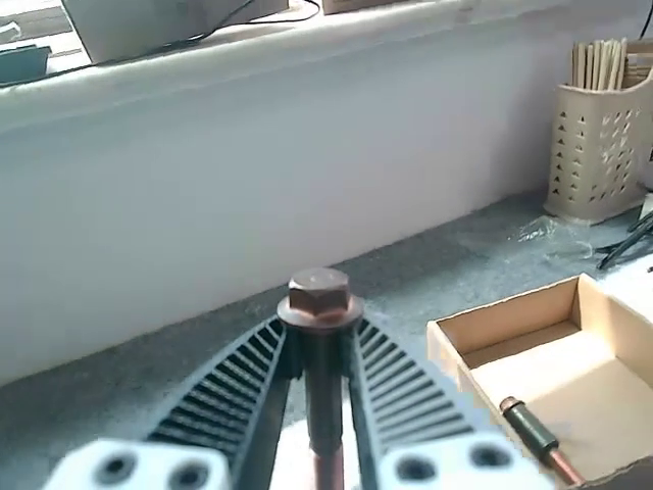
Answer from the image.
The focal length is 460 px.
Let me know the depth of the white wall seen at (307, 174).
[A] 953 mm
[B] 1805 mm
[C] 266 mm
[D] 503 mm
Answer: [D]
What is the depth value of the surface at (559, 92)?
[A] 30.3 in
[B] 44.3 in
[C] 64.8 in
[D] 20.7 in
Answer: [D]
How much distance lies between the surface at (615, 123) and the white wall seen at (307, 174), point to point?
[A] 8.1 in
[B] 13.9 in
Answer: [B]
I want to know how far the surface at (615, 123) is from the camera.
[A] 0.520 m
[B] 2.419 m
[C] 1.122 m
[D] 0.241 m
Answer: [A]
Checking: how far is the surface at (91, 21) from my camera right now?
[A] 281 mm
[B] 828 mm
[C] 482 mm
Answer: [C]
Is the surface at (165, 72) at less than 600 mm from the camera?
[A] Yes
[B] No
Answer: [A]
